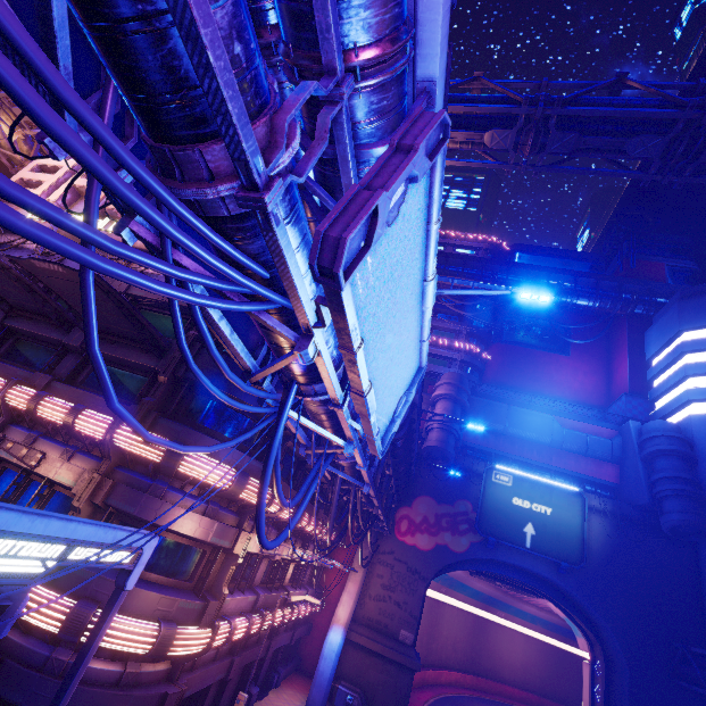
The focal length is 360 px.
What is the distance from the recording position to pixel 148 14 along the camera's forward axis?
104 inches

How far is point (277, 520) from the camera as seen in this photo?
16.7 m

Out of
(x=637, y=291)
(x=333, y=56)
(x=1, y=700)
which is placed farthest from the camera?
(x=637, y=291)

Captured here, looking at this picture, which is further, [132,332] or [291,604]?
[291,604]

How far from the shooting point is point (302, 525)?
1967 cm

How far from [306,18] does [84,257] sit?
4029mm

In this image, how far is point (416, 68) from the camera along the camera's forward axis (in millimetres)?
5928

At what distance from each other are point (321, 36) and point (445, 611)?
54.0 meters

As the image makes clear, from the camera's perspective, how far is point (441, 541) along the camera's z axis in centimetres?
2883

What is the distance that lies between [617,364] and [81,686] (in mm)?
51654

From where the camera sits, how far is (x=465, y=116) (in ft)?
49.2

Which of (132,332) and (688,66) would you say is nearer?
(132,332)

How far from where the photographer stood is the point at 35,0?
2.40 meters

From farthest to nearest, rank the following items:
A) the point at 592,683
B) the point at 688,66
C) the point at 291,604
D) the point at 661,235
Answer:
the point at 688,66, the point at 661,235, the point at 592,683, the point at 291,604

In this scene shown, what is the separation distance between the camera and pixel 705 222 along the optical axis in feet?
192

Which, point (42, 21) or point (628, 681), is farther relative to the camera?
point (628, 681)

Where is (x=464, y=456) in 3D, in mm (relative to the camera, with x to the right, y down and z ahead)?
(9716, 9013, 31874)

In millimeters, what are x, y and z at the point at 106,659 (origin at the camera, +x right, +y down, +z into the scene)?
(-7075, 8795, 10468)

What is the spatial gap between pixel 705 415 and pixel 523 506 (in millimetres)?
16922

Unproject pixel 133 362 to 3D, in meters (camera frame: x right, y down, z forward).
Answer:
(-8.75, 0.36, 14.46)

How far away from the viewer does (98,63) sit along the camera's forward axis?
4.11 meters

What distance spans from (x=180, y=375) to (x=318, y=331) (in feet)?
32.9

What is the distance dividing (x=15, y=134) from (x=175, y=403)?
24643 millimetres
